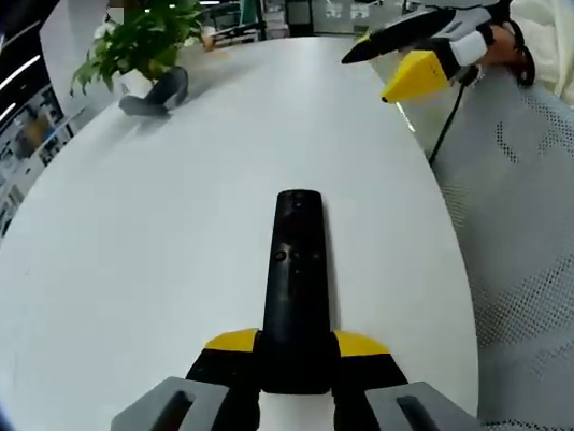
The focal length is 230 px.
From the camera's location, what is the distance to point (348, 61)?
0.202m

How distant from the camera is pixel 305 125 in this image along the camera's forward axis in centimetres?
28.6

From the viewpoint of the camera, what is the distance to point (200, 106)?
0.390 metres

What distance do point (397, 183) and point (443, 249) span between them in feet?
0.265

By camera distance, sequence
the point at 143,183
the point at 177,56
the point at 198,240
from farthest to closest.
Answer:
the point at 177,56
the point at 143,183
the point at 198,240

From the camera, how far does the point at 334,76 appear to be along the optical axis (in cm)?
43.0

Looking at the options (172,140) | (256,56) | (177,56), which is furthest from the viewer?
(256,56)

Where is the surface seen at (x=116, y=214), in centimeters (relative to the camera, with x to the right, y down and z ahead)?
(-21.1, -0.2, 22.2)

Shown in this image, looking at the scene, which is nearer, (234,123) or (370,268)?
(370,268)

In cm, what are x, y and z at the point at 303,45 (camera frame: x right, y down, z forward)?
(6.2, -74.5, 79.0)

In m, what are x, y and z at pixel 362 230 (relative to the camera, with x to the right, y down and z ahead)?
(0.060, 0.012, 0.173)

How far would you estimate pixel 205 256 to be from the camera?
174 millimetres

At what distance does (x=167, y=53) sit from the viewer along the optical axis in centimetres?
35.5

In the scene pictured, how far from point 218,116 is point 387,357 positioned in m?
0.382

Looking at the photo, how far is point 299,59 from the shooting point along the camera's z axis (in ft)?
1.892

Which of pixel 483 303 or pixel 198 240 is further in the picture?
pixel 198 240

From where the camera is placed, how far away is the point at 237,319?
139mm

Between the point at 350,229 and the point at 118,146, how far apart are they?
45.8 cm

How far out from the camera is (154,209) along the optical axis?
218 millimetres

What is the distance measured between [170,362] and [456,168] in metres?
0.305

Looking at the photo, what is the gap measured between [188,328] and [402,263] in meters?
0.163

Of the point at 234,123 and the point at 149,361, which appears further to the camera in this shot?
the point at 234,123

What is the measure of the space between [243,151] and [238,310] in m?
0.186
